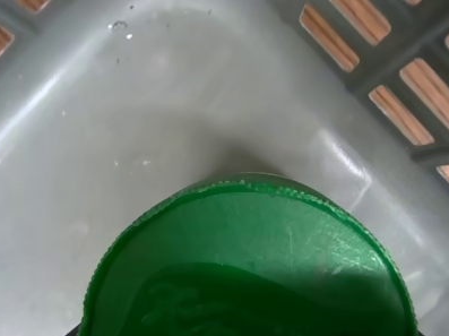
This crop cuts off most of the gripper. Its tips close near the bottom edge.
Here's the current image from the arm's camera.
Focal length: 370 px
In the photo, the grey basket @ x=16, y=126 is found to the left of the gripper.
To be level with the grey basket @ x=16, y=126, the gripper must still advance 0.078 meters.
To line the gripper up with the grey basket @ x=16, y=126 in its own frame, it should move 0.092 meters left and 0.035 meters up.
